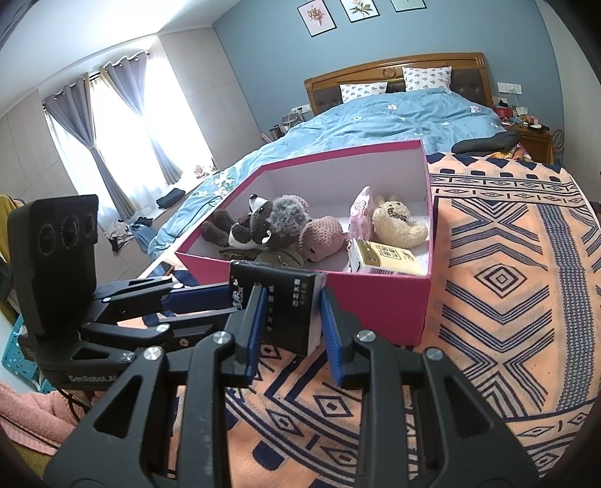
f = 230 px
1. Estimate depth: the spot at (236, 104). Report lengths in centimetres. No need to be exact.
267
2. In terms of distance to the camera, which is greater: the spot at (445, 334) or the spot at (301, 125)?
spot at (301, 125)
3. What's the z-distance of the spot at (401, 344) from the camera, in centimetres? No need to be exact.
18
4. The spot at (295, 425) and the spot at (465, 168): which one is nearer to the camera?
spot at (295, 425)
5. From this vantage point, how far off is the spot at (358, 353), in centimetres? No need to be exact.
7
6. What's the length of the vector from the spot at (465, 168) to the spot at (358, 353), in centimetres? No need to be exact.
46
